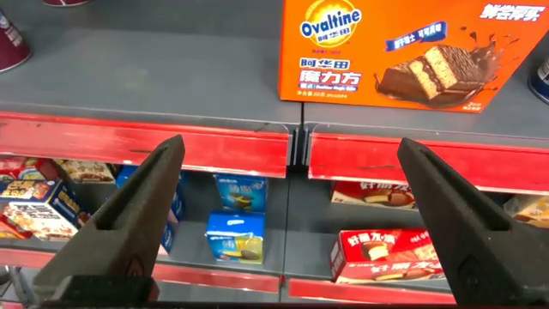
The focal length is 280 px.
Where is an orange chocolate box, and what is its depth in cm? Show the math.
Location: (387, 51)
Endpoints: (280, 56), (527, 56)
Size in the image = 527 − 280 = 247 px
Real size ≈ 17.6 cm
Depth = focal length × real size / size in the image = 280 × 17.6 / 247 = 20.0 cm
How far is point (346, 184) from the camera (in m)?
0.593
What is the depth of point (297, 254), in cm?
56.7
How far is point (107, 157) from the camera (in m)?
0.253
